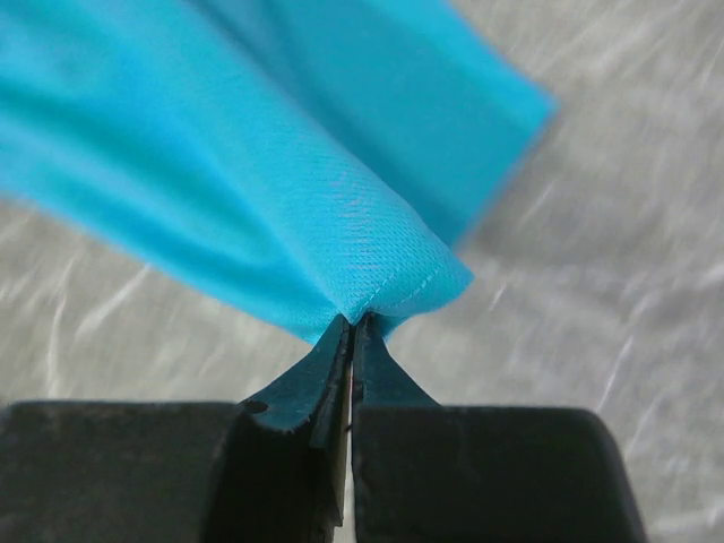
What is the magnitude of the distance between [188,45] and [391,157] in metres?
0.115

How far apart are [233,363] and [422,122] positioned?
20.9 cm

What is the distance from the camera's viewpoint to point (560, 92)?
0.796 ft

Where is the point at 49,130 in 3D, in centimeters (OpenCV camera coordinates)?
(-18.6, -8.0, 25.4)

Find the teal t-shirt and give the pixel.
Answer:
[226, 170]

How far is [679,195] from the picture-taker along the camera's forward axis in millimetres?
254

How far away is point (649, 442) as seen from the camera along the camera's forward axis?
1.010 ft

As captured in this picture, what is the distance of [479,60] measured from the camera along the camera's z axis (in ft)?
0.771

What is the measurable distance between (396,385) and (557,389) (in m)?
0.253

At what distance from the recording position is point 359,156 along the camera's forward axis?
0.810 feet

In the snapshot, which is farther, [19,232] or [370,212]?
[19,232]

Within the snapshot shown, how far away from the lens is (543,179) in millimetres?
258

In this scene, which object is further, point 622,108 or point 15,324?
point 15,324

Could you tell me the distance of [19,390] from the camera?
1.138 feet

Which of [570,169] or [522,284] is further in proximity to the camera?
[522,284]

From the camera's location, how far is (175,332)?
31.5 centimetres

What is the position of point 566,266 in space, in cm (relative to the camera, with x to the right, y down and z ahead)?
(12.0, -0.2, 27.3)

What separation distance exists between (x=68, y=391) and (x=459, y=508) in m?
0.403
